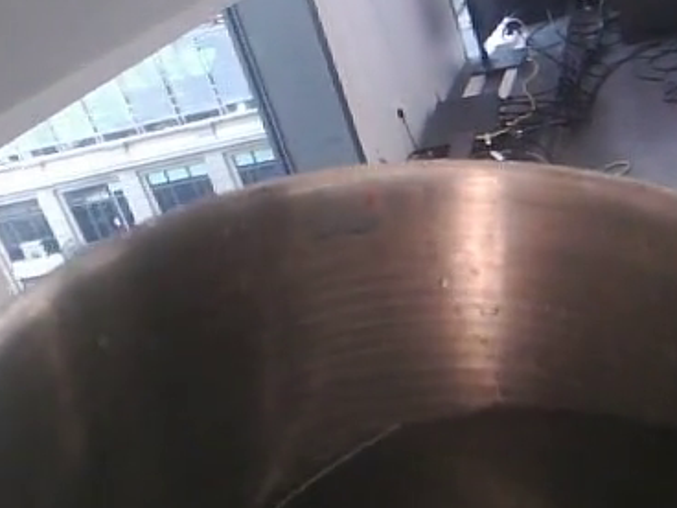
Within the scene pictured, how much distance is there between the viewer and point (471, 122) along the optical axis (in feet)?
8.90

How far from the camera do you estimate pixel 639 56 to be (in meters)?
3.16

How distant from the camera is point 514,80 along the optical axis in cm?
305.7

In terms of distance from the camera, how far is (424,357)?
0.13 metres

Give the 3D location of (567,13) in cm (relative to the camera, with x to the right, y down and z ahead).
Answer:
(94.1, -98.6, 360.8)

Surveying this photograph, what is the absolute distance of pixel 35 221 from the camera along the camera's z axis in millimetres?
2890

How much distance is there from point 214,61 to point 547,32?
1534mm

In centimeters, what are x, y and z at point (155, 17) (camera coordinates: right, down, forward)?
(-28.6, -37.0, 141.7)

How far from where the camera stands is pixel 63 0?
1223mm

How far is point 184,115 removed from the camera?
8.703 ft

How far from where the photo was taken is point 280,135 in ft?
7.48

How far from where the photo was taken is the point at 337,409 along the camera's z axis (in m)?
0.13

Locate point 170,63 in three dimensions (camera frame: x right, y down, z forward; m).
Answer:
(-0.480, -0.545, 2.598)
